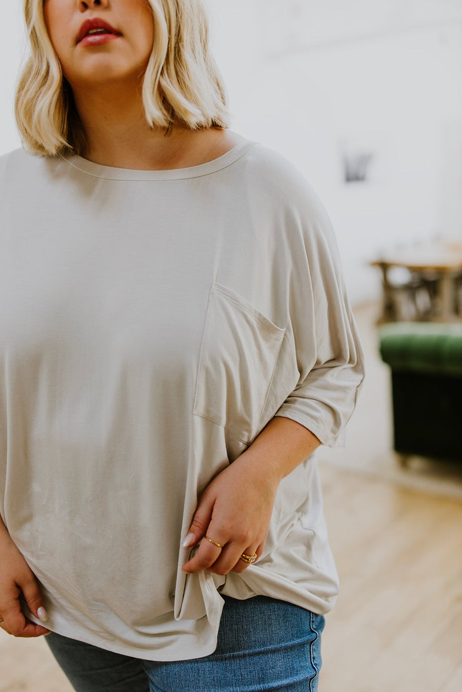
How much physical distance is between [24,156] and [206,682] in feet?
2.50

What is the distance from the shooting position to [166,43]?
858 mm

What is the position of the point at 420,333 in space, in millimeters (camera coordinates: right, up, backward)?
(956, 61, -3478)

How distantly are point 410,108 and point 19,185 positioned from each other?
30.0 ft

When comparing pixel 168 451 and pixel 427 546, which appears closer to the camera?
pixel 168 451

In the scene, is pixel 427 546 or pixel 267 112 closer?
pixel 427 546

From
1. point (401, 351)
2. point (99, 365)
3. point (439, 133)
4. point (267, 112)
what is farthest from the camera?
point (439, 133)

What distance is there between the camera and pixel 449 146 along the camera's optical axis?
9150mm

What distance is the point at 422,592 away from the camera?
2.65 meters

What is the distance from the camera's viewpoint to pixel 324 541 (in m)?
1.03

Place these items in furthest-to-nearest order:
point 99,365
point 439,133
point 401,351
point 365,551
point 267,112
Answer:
point 439,133 > point 267,112 > point 401,351 > point 365,551 > point 99,365

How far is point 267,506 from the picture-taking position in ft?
2.94

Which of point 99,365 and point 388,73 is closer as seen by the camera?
point 99,365

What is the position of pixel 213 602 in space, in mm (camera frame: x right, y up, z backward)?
(-23, -332, -895)

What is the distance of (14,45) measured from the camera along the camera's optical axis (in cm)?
466

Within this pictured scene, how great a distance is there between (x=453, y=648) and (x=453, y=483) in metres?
1.31

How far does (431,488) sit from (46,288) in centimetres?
302

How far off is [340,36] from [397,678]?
7.37 metres

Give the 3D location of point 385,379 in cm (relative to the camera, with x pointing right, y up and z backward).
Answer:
(123, -27, -549)

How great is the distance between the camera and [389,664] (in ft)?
7.49

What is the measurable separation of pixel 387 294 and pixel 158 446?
7.00m

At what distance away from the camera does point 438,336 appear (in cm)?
340

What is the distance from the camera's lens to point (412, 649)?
234 centimetres
